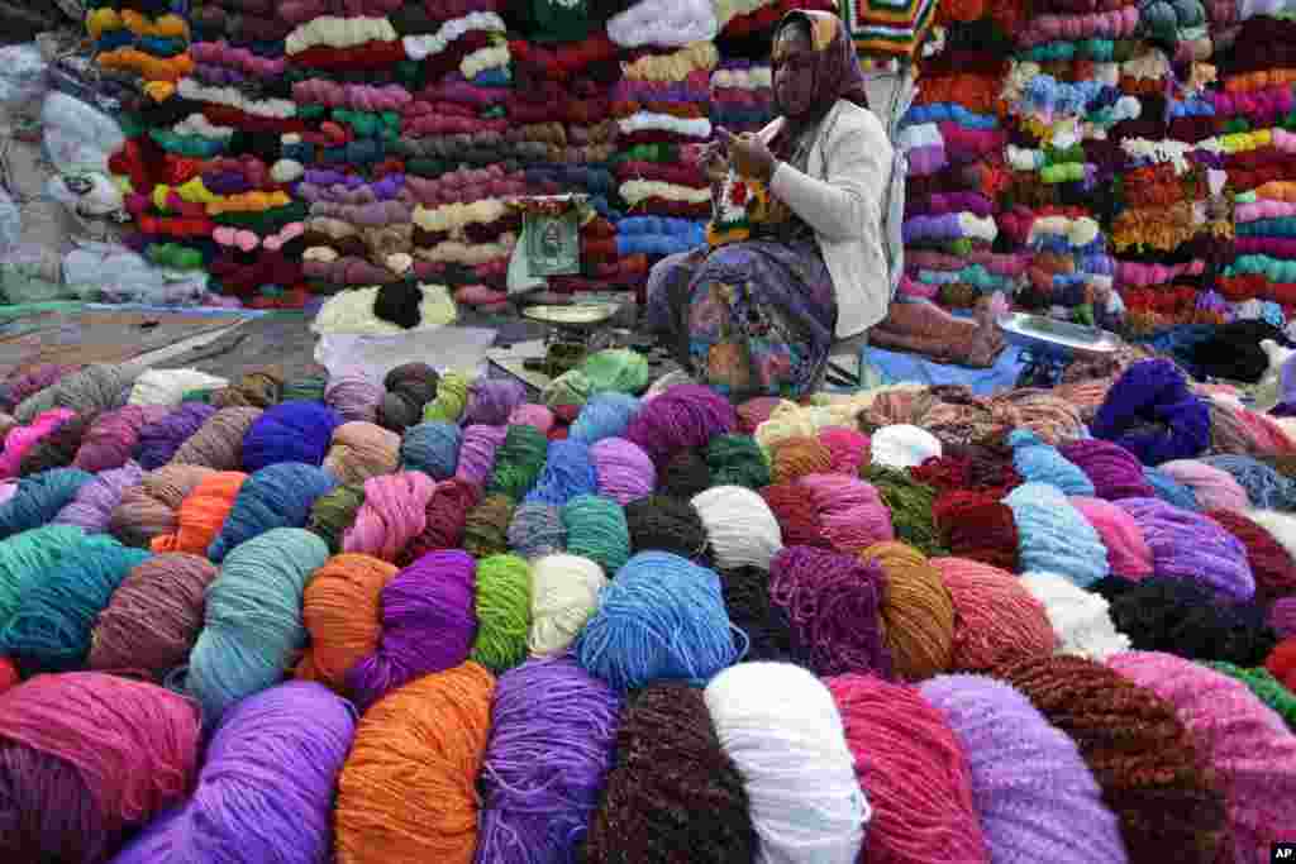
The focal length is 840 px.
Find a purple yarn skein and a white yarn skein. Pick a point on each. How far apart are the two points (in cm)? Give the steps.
Purple yarn skein: at (420, 625), depth ≈ 82.3 cm
White yarn skein: at (1076, 616), depth ≈ 86.9 cm
Gap across the image ≈ 66.3 cm
Depth gap = 86.9 − 82.3 = 4.6 cm
Distance = √(gap across the image² + depth gap²) = √(66.3² + 4.6²) = 66.5 cm
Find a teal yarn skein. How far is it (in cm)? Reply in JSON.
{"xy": [255, 619], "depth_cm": 80.0}
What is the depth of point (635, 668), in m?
0.780
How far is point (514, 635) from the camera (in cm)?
83.8
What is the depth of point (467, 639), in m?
0.839
